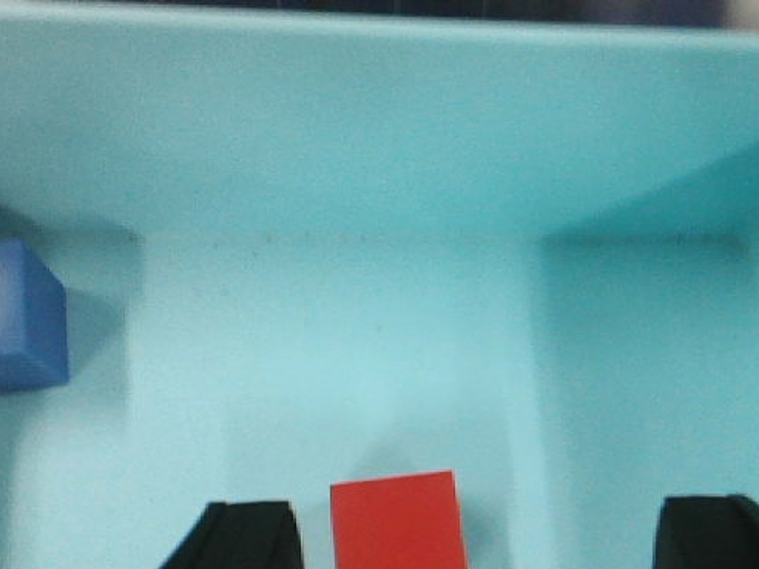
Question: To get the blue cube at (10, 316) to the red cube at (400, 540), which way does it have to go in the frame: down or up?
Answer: down

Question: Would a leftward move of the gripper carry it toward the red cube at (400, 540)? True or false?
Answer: true

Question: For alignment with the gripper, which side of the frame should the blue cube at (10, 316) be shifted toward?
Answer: right

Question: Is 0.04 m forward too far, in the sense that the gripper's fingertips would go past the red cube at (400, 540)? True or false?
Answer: false

